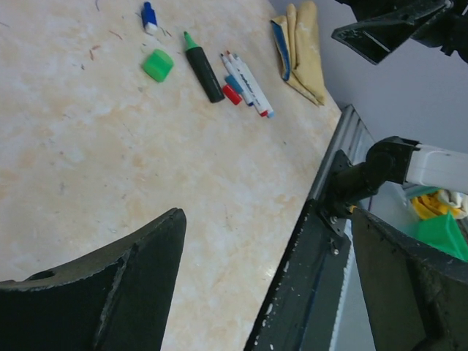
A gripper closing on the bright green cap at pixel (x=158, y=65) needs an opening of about 26 mm.
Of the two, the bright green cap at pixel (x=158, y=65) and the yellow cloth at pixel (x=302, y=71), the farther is the yellow cloth.
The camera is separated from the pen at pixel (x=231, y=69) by 467 mm.
